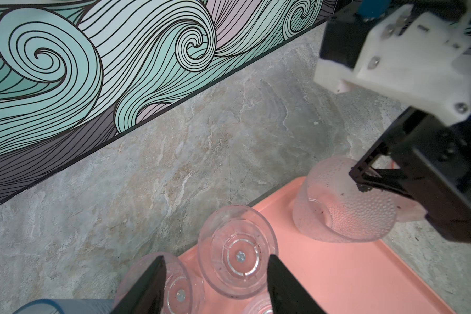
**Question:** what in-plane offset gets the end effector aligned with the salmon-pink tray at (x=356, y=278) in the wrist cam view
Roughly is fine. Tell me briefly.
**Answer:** Jog 176 millimeters to the right and 136 millimeters down.

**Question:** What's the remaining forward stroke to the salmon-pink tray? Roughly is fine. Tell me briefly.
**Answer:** Roughly 71 millimeters.

